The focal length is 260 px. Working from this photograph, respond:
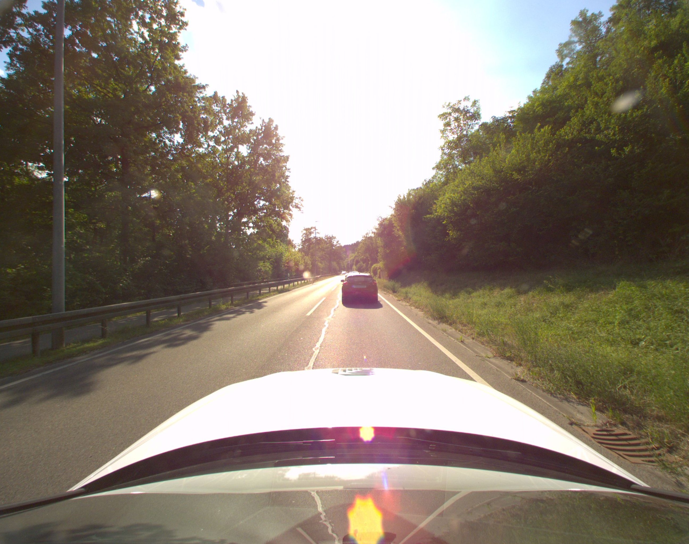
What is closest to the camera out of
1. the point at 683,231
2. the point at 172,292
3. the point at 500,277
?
the point at 683,231

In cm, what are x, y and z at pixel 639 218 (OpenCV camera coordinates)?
(811, -143, 720)

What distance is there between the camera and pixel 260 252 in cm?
3144

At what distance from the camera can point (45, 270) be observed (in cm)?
949

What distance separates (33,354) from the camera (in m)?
4.93

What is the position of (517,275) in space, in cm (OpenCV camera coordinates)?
(675, 19, 1033)

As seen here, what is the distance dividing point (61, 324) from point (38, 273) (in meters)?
5.19

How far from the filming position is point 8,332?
4376 millimetres

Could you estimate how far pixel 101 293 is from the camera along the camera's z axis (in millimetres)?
9794

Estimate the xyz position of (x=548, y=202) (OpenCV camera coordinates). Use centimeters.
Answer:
(697, -235, 902)

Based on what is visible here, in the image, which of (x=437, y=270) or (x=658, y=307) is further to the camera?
(x=437, y=270)

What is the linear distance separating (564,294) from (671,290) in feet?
6.17

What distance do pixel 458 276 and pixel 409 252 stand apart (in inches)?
479

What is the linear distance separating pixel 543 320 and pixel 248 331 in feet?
23.7

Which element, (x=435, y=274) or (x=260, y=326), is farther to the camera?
(x=435, y=274)

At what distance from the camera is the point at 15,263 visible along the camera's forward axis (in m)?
7.56

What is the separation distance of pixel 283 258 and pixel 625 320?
1251 inches

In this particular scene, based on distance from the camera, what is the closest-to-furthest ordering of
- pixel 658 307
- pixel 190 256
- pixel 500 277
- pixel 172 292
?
1. pixel 658 307
2. pixel 500 277
3. pixel 172 292
4. pixel 190 256

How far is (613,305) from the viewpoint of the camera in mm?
5203

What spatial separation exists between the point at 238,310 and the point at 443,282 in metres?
11.0

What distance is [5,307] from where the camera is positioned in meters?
6.88

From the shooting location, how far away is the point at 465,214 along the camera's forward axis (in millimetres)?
12222

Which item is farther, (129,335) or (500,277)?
(500,277)
